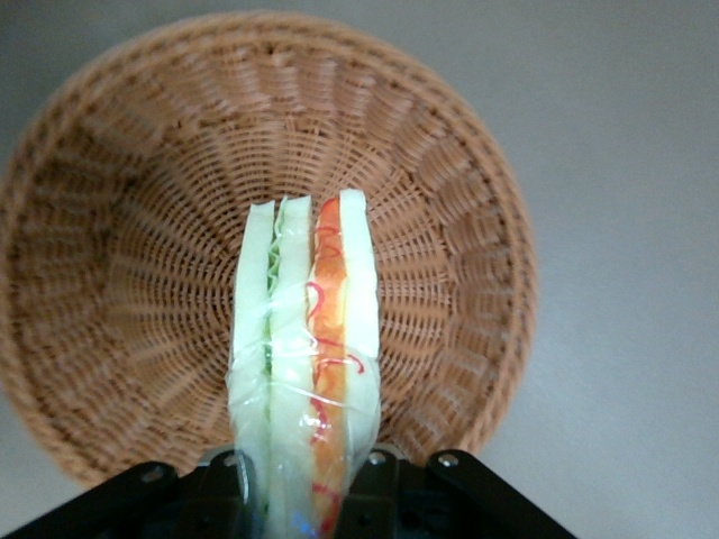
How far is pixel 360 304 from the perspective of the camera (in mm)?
117

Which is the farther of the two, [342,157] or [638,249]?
[638,249]

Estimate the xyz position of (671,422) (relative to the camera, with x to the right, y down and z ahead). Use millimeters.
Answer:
(222, 106, 312)

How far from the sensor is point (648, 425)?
1.020ft

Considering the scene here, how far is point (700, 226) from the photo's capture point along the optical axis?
29.5 centimetres

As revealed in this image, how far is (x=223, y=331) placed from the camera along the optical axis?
0.899ft

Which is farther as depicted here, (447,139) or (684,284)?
(684,284)

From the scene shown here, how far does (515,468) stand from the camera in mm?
310

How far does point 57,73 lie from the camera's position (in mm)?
262

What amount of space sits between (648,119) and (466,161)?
0.145 m

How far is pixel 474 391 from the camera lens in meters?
0.256

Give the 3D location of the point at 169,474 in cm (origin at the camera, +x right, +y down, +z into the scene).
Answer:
(-4.9, 5.1, 11.0)

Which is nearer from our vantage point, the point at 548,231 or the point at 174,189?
the point at 174,189

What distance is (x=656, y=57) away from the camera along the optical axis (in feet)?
0.915

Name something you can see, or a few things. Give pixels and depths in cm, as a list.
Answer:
- basket (136, 258): 26.5 cm
- sandwich (306, 359): 11.0 cm

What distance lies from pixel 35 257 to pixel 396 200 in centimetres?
20.4

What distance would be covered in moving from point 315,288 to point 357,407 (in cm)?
3.3

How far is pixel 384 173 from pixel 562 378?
0.188m
